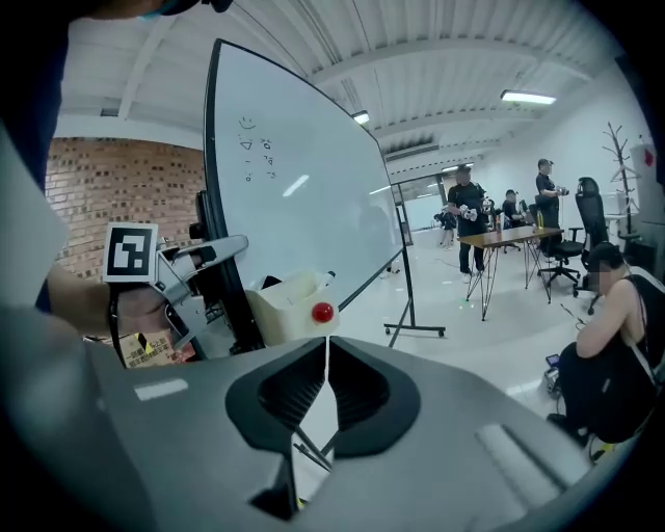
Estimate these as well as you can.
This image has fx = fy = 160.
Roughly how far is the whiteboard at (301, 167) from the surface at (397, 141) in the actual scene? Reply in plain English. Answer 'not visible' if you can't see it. ~356.5 cm
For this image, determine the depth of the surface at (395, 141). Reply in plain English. The surface at (395, 141) sits about 263.3 cm away.
